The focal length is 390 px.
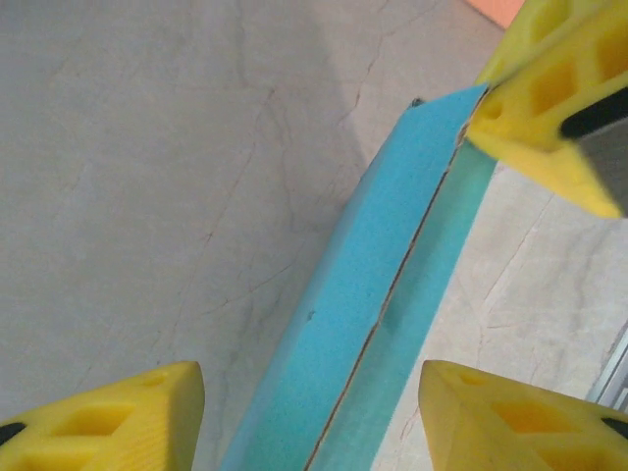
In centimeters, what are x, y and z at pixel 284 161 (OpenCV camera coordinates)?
(-1.5, -4.6, 23.4)

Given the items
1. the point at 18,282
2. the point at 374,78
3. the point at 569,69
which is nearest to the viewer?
the point at 569,69

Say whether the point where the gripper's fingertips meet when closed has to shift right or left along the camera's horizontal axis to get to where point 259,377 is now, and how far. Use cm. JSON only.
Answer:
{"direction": "left", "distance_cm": 2.9}

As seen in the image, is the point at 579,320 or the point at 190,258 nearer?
the point at 190,258

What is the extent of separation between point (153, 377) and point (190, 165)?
165 mm

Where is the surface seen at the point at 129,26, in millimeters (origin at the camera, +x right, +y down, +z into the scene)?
(-107, -126, 228)

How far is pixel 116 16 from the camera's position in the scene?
0.746 feet

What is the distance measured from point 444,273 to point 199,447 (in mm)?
179

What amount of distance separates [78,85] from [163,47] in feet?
0.175

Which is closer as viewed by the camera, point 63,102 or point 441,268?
point 441,268

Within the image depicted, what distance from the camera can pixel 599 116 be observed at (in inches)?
2.51

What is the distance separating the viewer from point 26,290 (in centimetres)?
20.6

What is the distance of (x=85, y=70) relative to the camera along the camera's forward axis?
222 millimetres

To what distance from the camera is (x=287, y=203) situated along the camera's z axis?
0.759 feet

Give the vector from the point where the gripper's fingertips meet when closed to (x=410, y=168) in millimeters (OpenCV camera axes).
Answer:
(25, -53, 6)

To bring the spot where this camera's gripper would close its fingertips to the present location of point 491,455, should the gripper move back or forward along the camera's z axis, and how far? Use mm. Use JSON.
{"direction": "back", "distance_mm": 33}

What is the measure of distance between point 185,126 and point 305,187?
80 mm

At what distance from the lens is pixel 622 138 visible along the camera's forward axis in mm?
62

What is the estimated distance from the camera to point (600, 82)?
0.066 metres

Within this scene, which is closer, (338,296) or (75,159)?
(338,296)

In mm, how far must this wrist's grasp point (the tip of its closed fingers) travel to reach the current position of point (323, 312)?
17

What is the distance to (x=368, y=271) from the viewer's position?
0.095 meters

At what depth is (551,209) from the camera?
0.257 metres

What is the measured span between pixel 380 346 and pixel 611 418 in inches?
1.85

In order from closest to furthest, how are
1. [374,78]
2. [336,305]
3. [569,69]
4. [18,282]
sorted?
[569,69]
[336,305]
[18,282]
[374,78]

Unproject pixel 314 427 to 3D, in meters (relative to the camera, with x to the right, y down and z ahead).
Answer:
(0.001, 0.044, 0.089)
